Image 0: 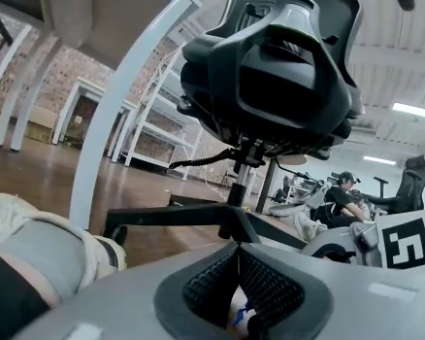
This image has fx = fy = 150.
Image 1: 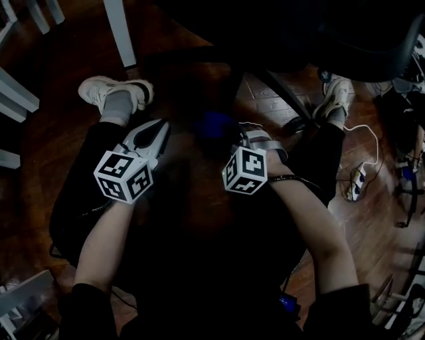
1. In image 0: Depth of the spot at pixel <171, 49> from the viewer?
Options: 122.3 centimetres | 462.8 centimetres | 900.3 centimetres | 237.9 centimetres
237.9 centimetres
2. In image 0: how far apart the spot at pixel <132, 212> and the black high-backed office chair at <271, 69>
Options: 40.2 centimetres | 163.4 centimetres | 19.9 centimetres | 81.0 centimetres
40.2 centimetres
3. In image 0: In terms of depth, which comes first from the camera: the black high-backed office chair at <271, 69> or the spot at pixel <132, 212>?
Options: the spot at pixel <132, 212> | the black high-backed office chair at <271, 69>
the black high-backed office chair at <271, 69>
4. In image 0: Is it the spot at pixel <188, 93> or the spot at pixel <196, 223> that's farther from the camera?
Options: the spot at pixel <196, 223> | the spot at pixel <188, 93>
the spot at pixel <196, 223>
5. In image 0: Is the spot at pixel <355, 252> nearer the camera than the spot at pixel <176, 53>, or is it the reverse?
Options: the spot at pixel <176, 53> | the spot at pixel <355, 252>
the spot at pixel <355, 252>
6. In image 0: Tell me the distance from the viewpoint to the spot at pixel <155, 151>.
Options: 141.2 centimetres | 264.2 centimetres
264.2 centimetres
